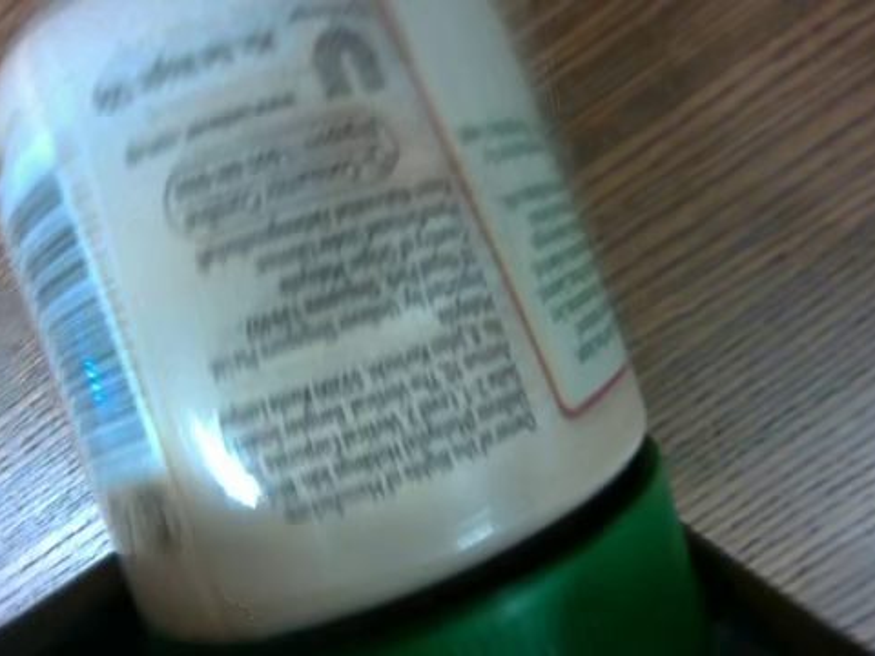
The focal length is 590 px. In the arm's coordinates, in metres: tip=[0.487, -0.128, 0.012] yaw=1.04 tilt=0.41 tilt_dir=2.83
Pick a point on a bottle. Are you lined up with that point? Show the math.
Bottle: pixel (296, 239)
Going straight down, the gripper lands at: (421, 542)
Gap right in the image ≈ -0.010 m
Gap up in the image ≈ 0.044 m
Image right, in the arm's axes = (cos(yaw), sin(yaw)) = (cos(1.04), sin(1.04)) = (0.506, 0.862)
Image up, in the arm's axes = (-sin(yaw), cos(yaw)) = (-0.862, 0.506)
Move = gap right × image right + gap up × image up = -0.010 × (0.506, 0.862) + 0.044 × (-0.862, 0.506) = (-0.043, 0.014) m
Target = tip + move = (0.487, -0.128) + (-0.043, 0.014) = (0.444, -0.114) m
Length of the move = √((-0.043)² + 0.014²) = 0.045 m
Lined up (within 0.02 m)? 0.045 ≥ 0.02, so no
